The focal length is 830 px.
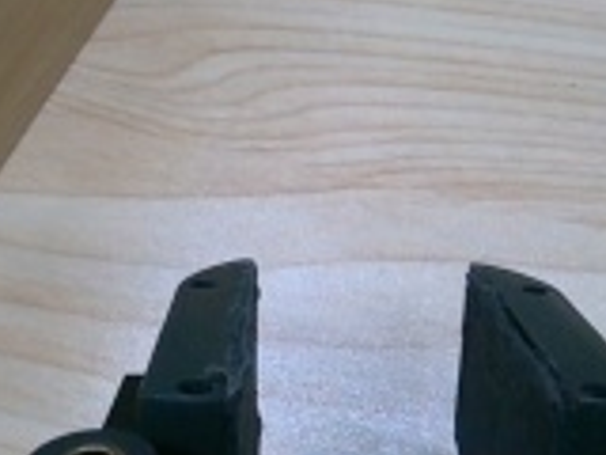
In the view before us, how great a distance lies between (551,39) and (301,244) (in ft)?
0.233

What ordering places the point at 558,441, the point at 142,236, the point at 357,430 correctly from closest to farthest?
the point at 558,441
the point at 357,430
the point at 142,236

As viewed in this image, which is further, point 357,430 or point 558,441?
point 357,430

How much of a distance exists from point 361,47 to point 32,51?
0.214 feet

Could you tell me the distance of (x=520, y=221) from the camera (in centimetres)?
14.5

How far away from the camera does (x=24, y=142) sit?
16.3 cm

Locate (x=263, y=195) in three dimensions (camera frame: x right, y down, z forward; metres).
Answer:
(-0.007, -0.006, 0.151)

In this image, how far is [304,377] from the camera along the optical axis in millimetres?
128

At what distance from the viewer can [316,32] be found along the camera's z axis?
0.582 ft

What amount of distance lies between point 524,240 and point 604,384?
0.073m

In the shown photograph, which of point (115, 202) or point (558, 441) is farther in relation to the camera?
point (115, 202)

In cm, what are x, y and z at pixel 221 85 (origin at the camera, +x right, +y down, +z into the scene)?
(-1.6, -2.8, 16.9)

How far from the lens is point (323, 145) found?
0.158 meters

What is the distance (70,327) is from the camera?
0.136 meters

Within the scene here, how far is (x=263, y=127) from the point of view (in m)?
0.162

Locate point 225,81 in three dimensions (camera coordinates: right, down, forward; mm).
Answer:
(-16, -29, 170)

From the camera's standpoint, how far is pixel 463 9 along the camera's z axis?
17.9 centimetres

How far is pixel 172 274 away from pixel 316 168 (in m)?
0.034

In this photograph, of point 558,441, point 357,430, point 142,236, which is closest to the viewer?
point 558,441

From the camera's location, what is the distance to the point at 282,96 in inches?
6.55

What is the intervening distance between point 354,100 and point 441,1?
0.112 feet

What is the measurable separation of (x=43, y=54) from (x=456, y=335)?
97 mm
